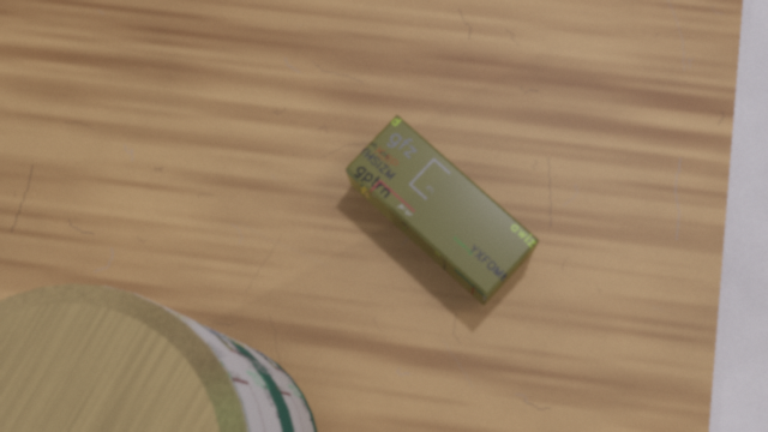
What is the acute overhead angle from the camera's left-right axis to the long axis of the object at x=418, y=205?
43°

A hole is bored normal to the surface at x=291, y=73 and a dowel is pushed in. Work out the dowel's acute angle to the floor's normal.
0°

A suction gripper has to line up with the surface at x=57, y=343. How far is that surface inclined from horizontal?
0°

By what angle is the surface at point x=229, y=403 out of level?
45°

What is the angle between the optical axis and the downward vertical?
12°

